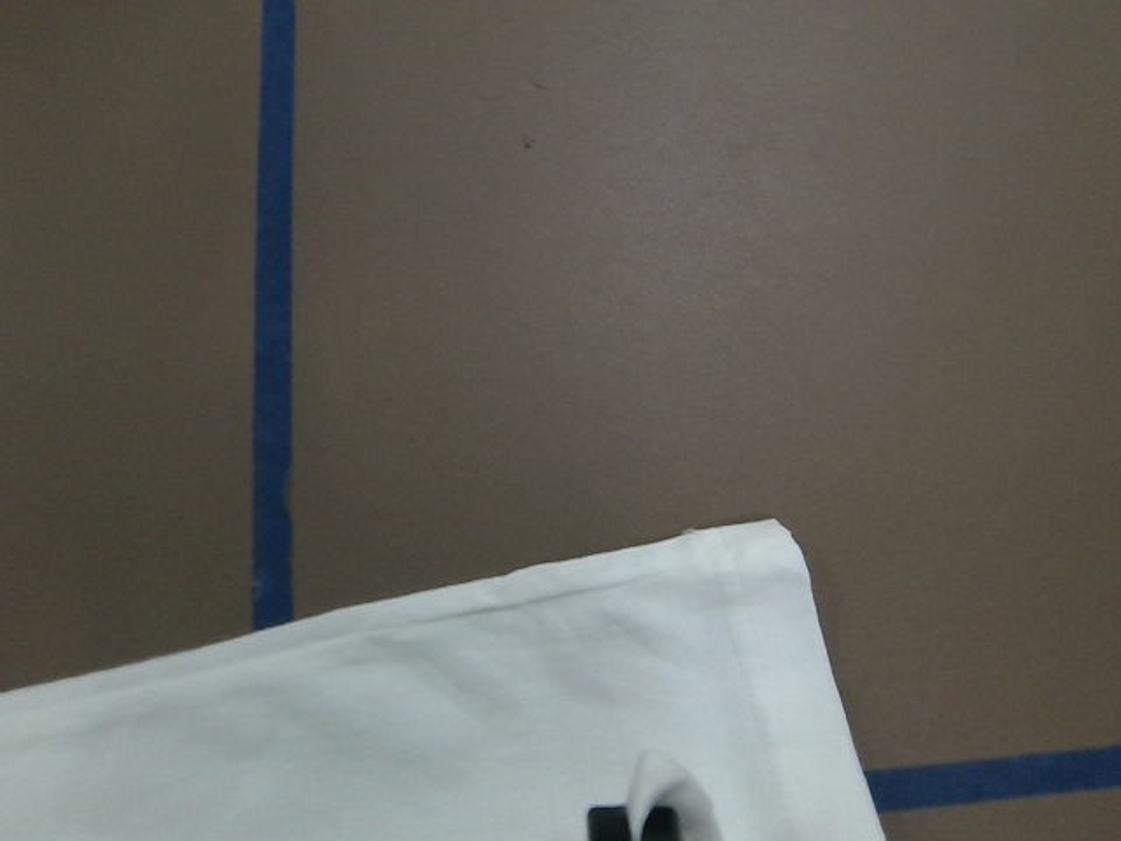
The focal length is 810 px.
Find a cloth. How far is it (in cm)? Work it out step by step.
Pixel: (493, 708)
Opposite edges: (65, 680), (832, 680)
Span in pixels = 832 − 65 = 767 px
True span ≈ 18.8 cm
Depth = focal length × true span ÷ span in pixels = 810 × 18.8 ÷ 767 = 19.9 cm
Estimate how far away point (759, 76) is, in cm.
25.6
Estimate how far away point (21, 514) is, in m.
0.204
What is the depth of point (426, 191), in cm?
23.8
